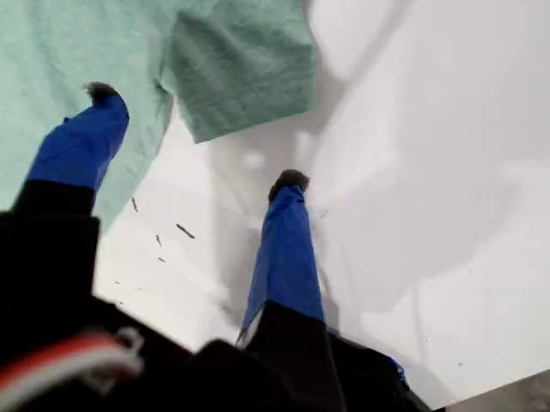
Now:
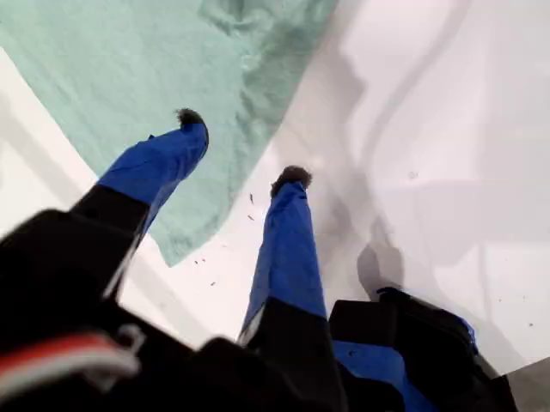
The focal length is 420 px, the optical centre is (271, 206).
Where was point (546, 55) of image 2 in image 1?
[409, 57]
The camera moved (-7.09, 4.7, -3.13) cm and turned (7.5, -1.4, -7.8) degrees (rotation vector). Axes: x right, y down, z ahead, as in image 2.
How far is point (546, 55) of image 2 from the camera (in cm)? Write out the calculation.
Same point in image 1: (409, 57)
Lens distortion: small
Corrected for the turn = (409, 57) rotated by (-7.5, 1.4, 7.8) degrees = (430, 135)
Disparity in x = 430 − 546 = -116 px
Pixels from centre = 430 − 271 = 159 px
Depth = (focal length × move right − pixels from centre × move ahead) / disparity = (420 × (-7.09) − 159 × (-3.13)) / (-116) = (-2977.8 − (-497.67)) / (-116) = -2480.13 / (-116) = 21.4 cm
